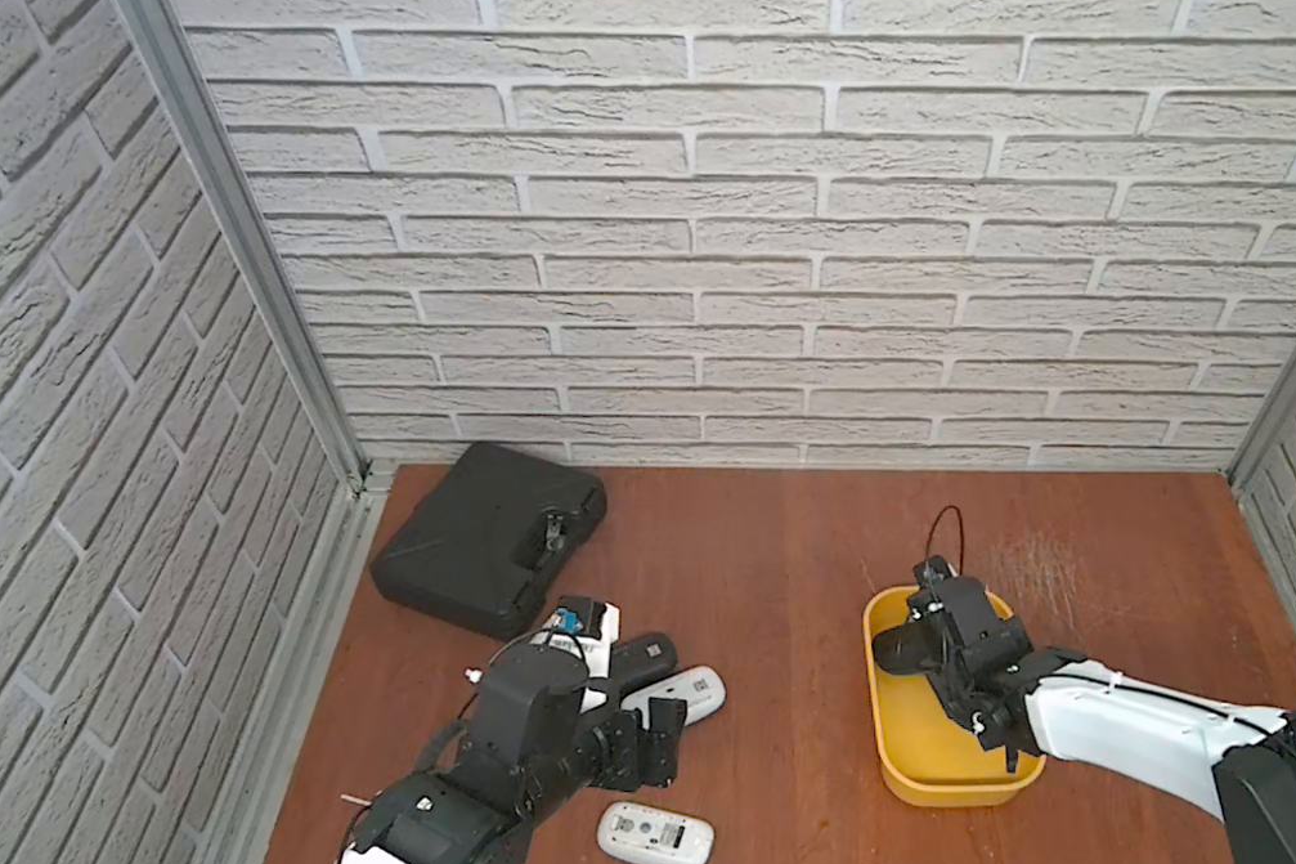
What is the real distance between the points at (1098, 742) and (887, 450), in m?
0.682
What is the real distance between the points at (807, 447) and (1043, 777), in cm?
54.4
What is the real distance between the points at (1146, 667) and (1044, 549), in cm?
19.3
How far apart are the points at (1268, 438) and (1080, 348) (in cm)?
28.8
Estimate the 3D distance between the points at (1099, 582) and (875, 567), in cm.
26.9
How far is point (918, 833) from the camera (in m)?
0.921
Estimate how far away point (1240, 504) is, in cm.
126.4
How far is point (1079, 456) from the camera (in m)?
1.260
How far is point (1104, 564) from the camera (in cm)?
113.5
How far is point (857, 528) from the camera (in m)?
1.177
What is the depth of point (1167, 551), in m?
1.157
